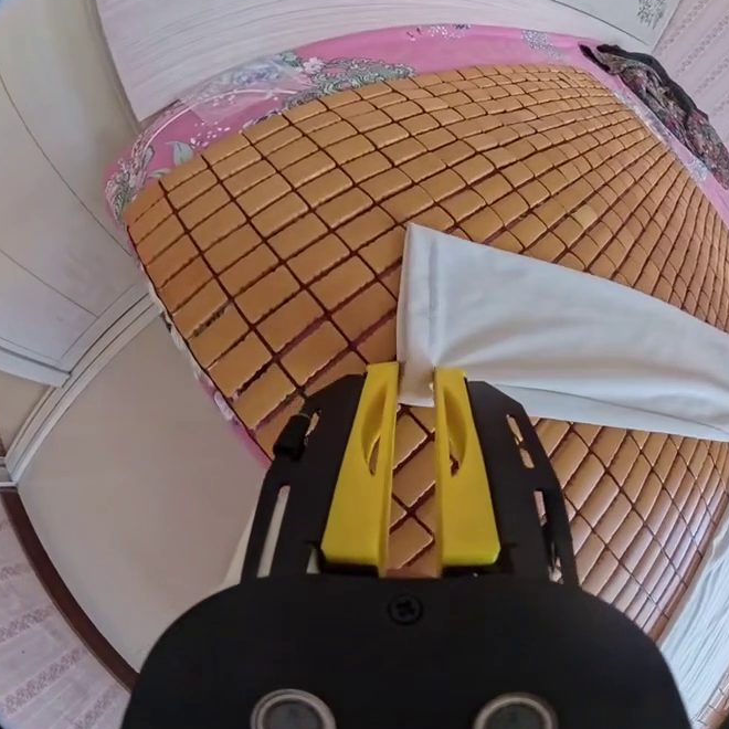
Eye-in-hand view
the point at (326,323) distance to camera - 18.2 cm
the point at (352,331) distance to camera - 18.2 cm
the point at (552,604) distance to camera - 4.0 cm
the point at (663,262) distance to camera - 22.8 cm
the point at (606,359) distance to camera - 18.2 cm
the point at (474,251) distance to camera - 20.2 cm
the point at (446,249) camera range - 20.1 cm
